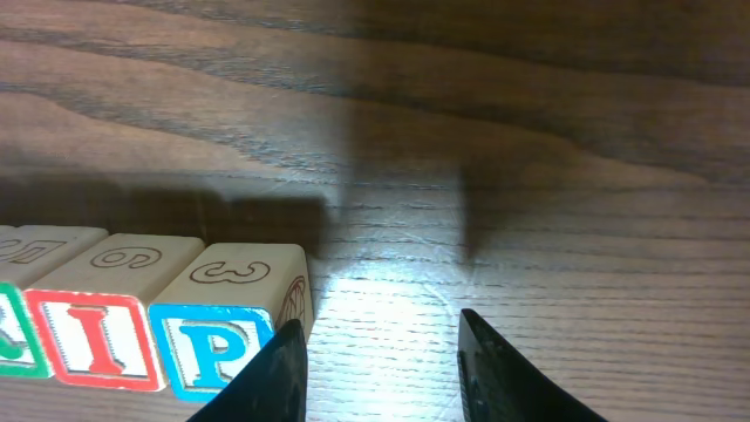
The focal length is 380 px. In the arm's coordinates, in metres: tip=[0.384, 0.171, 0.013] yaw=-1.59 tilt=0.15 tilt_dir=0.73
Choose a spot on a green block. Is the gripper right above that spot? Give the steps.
Green block: at (25, 363)
Spot straight below the gripper: (378, 301)
Gap right in the picture ≈ -0.088 m
Gap up in the picture ≈ -0.007 m
Picture right, in the arm's axes = (cos(yaw), sin(yaw)) = (cos(-1.59), sin(-1.59)) = (-0.019, -1.000)
Picture up, in the arm's axes = (-sin(yaw), cos(yaw)) = (1.000, -0.019)
Move = gap right × picture right + gap up × picture up = -0.088 × (-0.019, -1.000) + (-0.007) × (1.000, -0.019) = (-0.005, 0.088) m
New position = tip + move = (0.384, 0.171) + (-0.005, 0.088) = (0.379, 0.259) m
Distance to move = √((-0.005)² + 0.088²) = 0.088 m
Lined up (within 0.02 m)? 0.088 ≥ 0.02, so no
